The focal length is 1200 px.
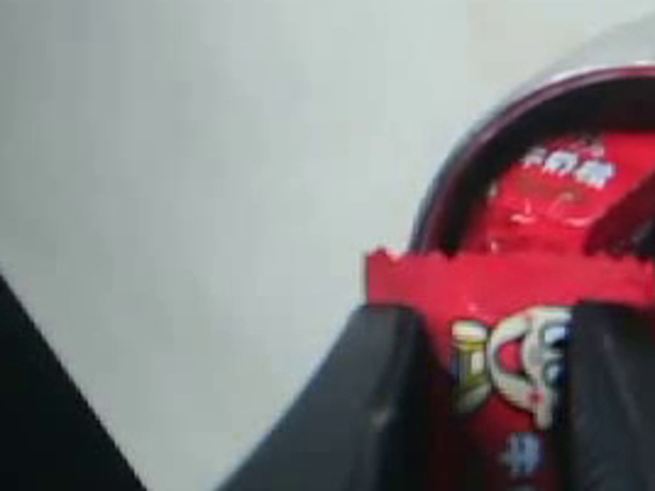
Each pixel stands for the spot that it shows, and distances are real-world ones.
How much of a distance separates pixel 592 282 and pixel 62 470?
1.174ft

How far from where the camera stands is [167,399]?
28.1 centimetres

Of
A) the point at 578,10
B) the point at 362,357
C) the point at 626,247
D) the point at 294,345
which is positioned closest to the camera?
the point at 362,357

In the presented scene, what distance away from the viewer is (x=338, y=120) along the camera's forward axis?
0.808 feet

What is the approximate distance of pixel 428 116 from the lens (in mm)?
237

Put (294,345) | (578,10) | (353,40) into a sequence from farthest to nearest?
1. (294,345)
2. (353,40)
3. (578,10)

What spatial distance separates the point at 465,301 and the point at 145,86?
16.8 cm

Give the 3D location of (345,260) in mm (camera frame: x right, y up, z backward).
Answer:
(4, -3, -253)

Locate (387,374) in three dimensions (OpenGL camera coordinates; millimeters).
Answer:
(5, -10, -101)

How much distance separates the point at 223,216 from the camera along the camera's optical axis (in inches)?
10.40

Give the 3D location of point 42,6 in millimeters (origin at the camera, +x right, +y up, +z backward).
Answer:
(-62, 53, -273)

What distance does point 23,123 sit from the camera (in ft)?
0.927

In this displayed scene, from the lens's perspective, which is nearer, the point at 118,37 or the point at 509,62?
the point at 509,62

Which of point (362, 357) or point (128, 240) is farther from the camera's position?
point (128, 240)

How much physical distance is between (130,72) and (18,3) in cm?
3.2

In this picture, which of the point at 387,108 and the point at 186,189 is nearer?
the point at 387,108

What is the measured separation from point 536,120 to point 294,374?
0.418 ft

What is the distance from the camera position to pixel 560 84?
143 mm

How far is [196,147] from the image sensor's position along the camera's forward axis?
0.864 feet

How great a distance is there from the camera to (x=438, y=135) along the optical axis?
9.31 inches

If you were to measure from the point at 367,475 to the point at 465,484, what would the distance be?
0.088 ft

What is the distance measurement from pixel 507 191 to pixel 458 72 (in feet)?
0.276

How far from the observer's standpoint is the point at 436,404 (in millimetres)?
112
